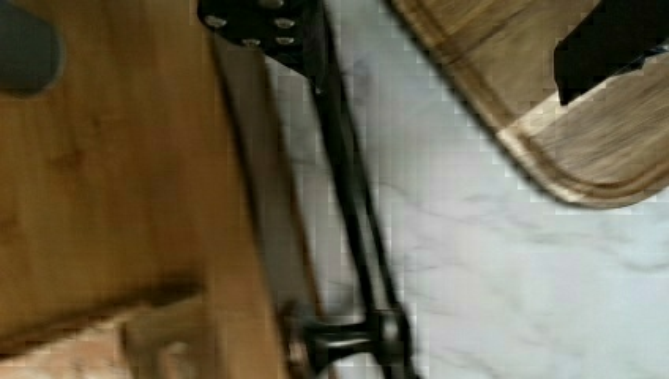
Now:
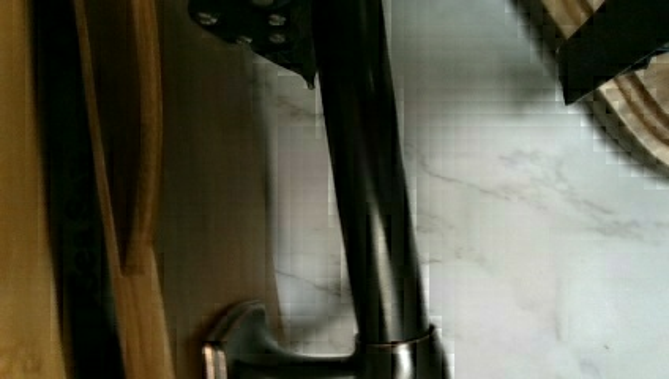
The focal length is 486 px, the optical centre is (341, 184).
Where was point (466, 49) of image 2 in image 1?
[439, 133]
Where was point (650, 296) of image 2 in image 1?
[570, 278]
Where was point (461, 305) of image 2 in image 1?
[452, 295]
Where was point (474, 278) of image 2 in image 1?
[458, 277]
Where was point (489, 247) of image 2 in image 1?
[466, 255]
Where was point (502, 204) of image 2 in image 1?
[471, 228]
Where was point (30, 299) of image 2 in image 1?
[247, 285]
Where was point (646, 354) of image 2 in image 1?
[572, 316]
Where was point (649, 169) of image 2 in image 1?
[559, 199]
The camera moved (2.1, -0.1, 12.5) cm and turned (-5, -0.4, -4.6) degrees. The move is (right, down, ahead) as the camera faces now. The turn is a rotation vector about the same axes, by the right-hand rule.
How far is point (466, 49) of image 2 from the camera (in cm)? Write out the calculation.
Same point in image 1: (439, 133)
Lens distortion: small
Corrected for the turn = (439, 133) rotated by (5, 0.4, 4.6) degrees = (449, 98)
Shift in y = 98 - 49 = 49 px
Pixels from centre = 98 - 184 = -86 px
Depth = (focal length · move down - pixels from centre · move ahead) / shift = (486 · (-0.1) - (-86) · 12.5) / 49 = (-48.6 - (-1075)) / 49 = 1026.4 / 49 = 20.9 cm
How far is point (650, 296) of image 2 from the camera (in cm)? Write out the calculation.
Same point in image 1: (570, 278)
Lens distortion: small
Corrected for the turn = (570, 278) rotated by (5, 0.4, 4.6) degrees = (564, 253)
Shift in x = 564 - 650 = -86 px
Pixels from centre = 564 - 341 = 223 px
Depth = (focal length · move right - pixels from centre · move ahead) / shift = (486 · 2.1 - 223 · 12.5) / (-86) = (1020.6 - 2787.5) / (-86) = -1766.9 / (-86) = 20.5 cm
